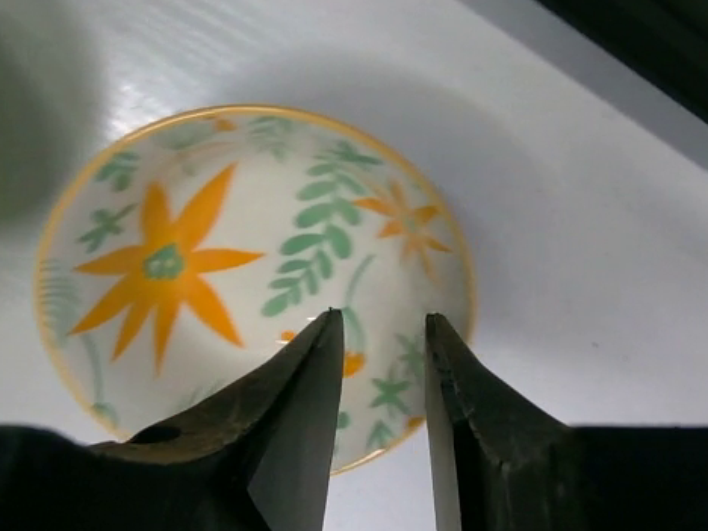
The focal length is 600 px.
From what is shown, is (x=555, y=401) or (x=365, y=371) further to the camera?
(x=555, y=401)

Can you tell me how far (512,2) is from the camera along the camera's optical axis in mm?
202

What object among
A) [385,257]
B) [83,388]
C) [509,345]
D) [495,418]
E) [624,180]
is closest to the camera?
[495,418]

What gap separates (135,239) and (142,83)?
2.32 inches

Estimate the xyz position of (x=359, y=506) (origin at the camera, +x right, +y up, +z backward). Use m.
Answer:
(0.003, -0.111, -0.276)

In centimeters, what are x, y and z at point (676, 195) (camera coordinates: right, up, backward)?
(13.0, 2.8, -22.7)

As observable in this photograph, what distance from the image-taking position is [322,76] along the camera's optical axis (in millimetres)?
211

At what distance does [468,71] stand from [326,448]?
5.77 inches

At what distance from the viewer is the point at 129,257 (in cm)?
19.2

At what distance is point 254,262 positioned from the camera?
0.210m

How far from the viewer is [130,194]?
7.03 inches

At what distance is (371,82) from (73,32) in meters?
0.102

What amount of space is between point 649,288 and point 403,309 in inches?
4.53

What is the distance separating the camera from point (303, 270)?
0.692ft

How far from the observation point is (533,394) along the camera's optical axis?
25.8cm

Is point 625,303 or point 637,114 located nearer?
point 637,114

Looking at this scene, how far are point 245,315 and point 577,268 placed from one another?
0.435 ft

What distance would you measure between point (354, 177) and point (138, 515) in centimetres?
15.5

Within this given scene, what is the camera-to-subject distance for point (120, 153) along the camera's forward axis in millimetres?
158

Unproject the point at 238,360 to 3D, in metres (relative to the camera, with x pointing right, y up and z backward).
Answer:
(-0.041, -0.034, -0.216)

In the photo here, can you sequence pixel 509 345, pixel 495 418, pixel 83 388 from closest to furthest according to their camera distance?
pixel 495 418 → pixel 83 388 → pixel 509 345

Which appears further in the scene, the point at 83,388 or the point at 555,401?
the point at 555,401

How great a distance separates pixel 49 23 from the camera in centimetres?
20.4
